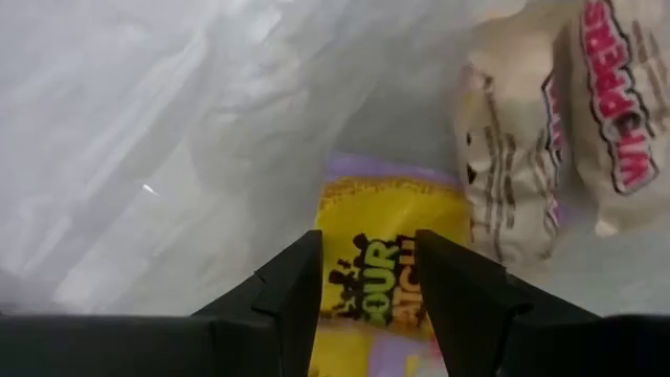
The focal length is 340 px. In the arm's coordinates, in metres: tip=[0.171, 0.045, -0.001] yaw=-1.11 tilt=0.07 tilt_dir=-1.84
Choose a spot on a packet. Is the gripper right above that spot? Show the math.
Packet: pixel (387, 200)
Going straight down, the gripper lands at: (369, 250)
Offset right in the picture ~ 0.004 m
Offset up in the picture ~ 0.019 m
Picture right, in the arm's axes = (cos(yaw), sin(yaw)) = (cos(-1.11), sin(-1.11)) = (0.445, -0.896)
Picture up, in the arm's axes = (-sin(yaw), cos(yaw)) = (0.896, 0.445)
Move = offset right * picture right + offset up * picture up = 0.004 * (0.445, -0.896) + 0.019 * (0.896, 0.445) = (0.019, 0.005) m
Target = tip + move = (0.171, 0.045) + (0.019, 0.005) = (0.190, 0.050) m
Length of the move = sqrt(0.019**2 + 0.005**2) = 0.01965 m
Lined up (within 0.02 m)? 0.01965 < 0.02, so yes
